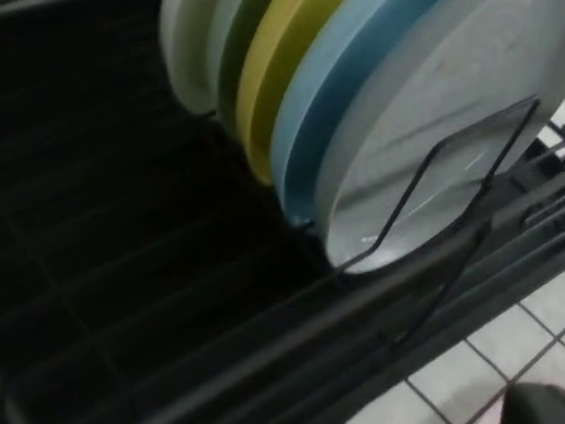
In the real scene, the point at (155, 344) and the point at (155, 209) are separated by 82 mm, point to point.
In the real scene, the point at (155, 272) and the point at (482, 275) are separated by 173 mm, point to point.
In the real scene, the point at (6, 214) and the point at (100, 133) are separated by 78 mm, point to point.
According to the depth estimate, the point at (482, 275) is 487 mm from the camera.
